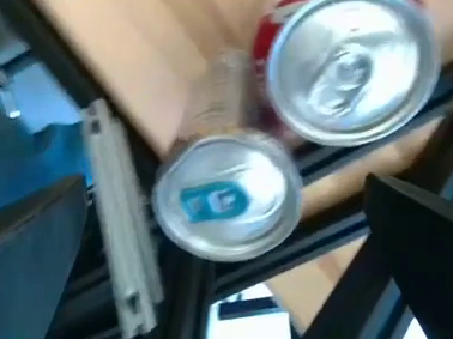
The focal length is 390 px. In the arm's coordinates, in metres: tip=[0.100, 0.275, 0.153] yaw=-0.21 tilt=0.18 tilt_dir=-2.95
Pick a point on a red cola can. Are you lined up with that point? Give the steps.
Red cola can: pixel (345, 43)
Where the gripper would land: (242, 144)
Error right in the image ≈ 0.032 m
Error up in the image ≈ 0.034 m
Image right, in the arm's axes = (cos(yaw), sin(yaw)) = (cos(-0.21), sin(-0.21)) = (0.978, -0.208)
Image up, in the arm's axes = (-sin(yaw), cos(yaw)) = (0.208, 0.978)
Move = error right * image right + error up * image up = 0.032 * (0.978, -0.208) + 0.034 * (0.208, 0.978) = (0.038, 0.027) m
New position = tip + move = (0.100, 0.275) + (0.038, 0.027) = (0.138, 0.302) m
Length of the move = sqrt(0.038^2 + 0.027^2) = 0.047 m
Lined up (within 0.02 m)? 0.047 >= 0.02, so no
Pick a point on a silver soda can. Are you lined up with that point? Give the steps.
Silver soda can: pixel (228, 187)
Where the gripper would land: (242, 144)
Error right in the image ≈ -0.004 m
Error up in the image ≈ -0.016 m
Image right, in the arm's axes = (cos(yaw), sin(yaw)) = (cos(-0.21), sin(-0.21)) = (0.978, -0.208)
Image up, in the arm's axes = (-sin(yaw), cos(yaw)) = (0.208, 0.978)
Move = error right * image right + error up * image up = -0.004 * (0.978, -0.208) + (-0.016) * (0.208, 0.978) = (-0.007, -0.015) m
New position = tip + move = (0.100, 0.275) + (-0.007, -0.015) = (0.093, 0.260) m
Length of the move = sqrt((-0.007)^2 + (-0.015)^2) = 0.017 m
Lined up (within 0.02 m)? 0.017 < 0.02, so yes
